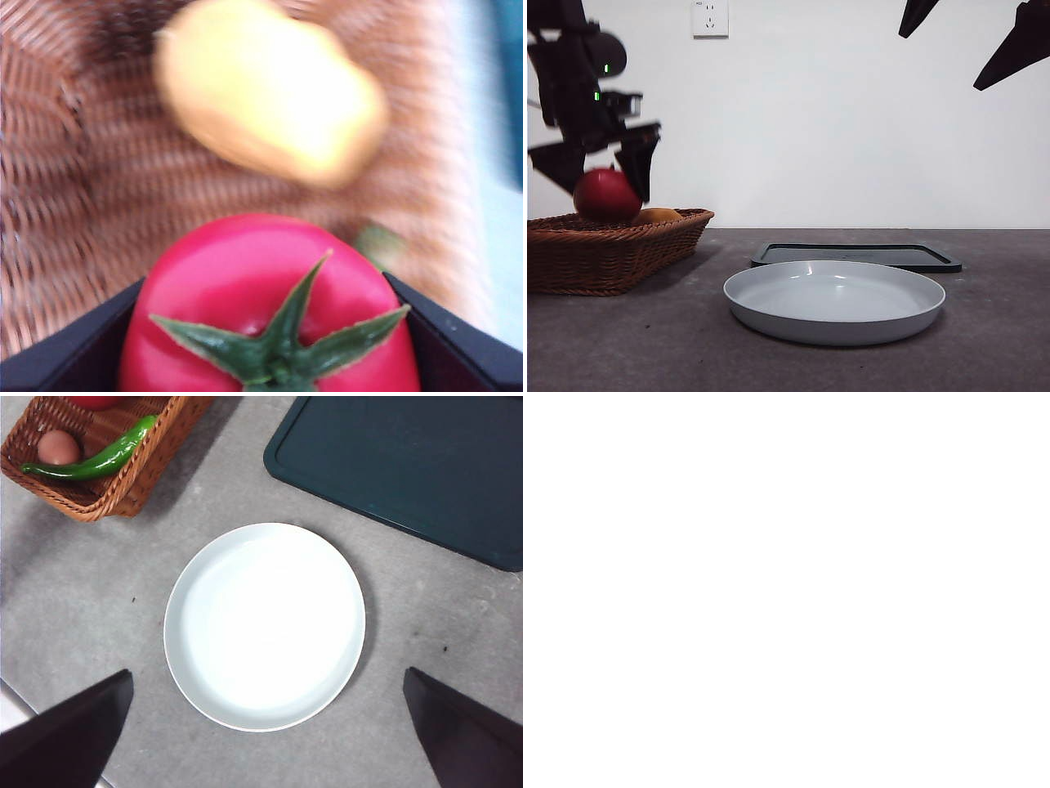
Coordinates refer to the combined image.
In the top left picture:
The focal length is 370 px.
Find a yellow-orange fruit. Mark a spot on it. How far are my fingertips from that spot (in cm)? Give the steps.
Where the fingertips would meet: pixel (270, 285), depth ≈ 12.3 cm
Yellow-orange fruit: pixel (270, 102), depth ≈ 13.4 cm
Ahead = object depth - fingertip depth = 13.4 - 12.3 = 1.1 cm
Right of the fingertips ≈ 0.0 cm
Down from the fingertips ≈ -6.4 cm
Straight-line distance = √(ahead² + right² + down²) = √(1.1² + 0.0² + (-6.4)²) = 6.5 cm
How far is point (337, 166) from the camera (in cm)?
15.2
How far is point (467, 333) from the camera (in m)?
0.084
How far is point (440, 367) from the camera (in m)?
0.084
